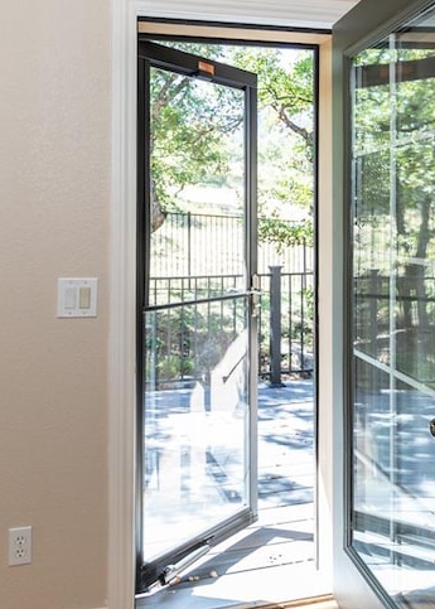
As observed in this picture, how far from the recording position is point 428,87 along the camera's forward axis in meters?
1.68

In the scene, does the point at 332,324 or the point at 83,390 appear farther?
the point at 332,324

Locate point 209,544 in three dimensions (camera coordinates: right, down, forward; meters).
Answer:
(-0.04, 1.08, 2.75)

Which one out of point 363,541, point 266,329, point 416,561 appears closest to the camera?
point 416,561

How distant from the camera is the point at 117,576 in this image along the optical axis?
2.08 m

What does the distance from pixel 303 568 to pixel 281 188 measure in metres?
4.50

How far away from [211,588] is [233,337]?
1.08 meters

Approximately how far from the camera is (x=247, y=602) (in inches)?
93.3

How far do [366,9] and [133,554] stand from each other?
1944 millimetres

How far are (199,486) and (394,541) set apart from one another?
1026mm

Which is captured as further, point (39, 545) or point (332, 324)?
point (332, 324)

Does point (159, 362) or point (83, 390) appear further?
point (159, 362)

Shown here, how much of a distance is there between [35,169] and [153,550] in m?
1.59

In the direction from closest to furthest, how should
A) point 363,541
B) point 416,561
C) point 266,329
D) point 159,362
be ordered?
point 416,561 → point 363,541 → point 159,362 → point 266,329

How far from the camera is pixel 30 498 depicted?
1.98 meters

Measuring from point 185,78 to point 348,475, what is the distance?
66.9 inches

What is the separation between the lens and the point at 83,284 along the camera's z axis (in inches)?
79.8

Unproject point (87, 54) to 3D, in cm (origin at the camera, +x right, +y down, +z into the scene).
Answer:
(-43, -83, 201)

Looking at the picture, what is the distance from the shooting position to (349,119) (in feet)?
7.13

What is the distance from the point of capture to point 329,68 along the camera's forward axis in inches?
96.1

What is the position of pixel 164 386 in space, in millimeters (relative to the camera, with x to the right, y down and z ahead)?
(-227, 347, 2583)

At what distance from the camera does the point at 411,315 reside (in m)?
1.80

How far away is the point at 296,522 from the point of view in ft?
10.4
